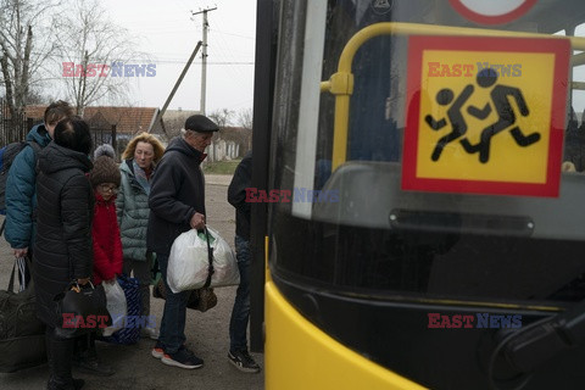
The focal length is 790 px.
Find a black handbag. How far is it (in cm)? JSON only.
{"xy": [81, 310], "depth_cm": 492.9}
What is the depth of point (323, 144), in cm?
335.4
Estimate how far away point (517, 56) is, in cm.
318.9
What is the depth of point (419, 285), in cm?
320.5
